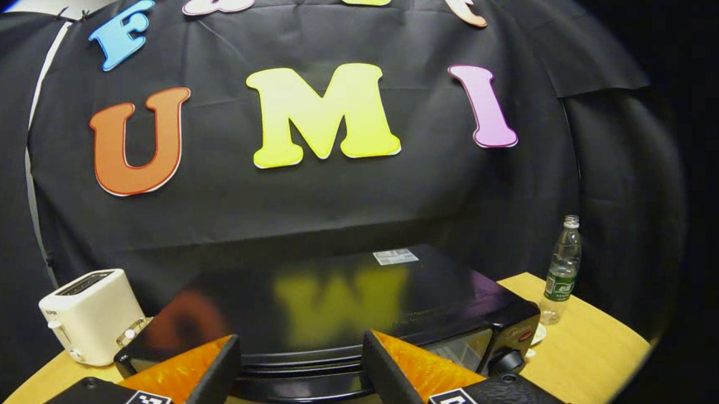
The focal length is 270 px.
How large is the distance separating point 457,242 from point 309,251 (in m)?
0.34

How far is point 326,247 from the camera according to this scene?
0.51m

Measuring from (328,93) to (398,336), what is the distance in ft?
1.81

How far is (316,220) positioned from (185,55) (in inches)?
22.72

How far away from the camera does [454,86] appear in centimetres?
60.8

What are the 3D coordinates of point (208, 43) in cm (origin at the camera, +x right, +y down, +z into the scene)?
(-34.0, -47.6, 47.1)

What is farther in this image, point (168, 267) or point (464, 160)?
point (464, 160)

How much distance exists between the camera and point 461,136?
59.5 cm

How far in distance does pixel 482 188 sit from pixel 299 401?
0.62 metres

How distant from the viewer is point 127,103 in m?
0.42

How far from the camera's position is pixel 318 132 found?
534 millimetres

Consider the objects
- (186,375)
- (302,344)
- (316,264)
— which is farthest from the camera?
(316,264)

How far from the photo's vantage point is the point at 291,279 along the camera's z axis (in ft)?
0.81

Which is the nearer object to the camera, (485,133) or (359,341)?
(359,341)

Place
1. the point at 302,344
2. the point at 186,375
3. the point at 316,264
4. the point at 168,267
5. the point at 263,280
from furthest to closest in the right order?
the point at 168,267, the point at 316,264, the point at 263,280, the point at 302,344, the point at 186,375

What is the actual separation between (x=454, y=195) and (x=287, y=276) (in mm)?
452

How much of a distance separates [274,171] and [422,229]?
33.7 cm

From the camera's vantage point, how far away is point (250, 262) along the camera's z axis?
1.564 ft

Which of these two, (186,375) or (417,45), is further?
(417,45)

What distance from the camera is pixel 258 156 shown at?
49.9 centimetres

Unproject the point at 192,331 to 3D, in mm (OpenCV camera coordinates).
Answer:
(-117, 106, 140)

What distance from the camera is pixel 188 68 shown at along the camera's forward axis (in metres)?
0.46

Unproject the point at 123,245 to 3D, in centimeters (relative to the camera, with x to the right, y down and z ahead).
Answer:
(-52.0, 9.8, 40.9)
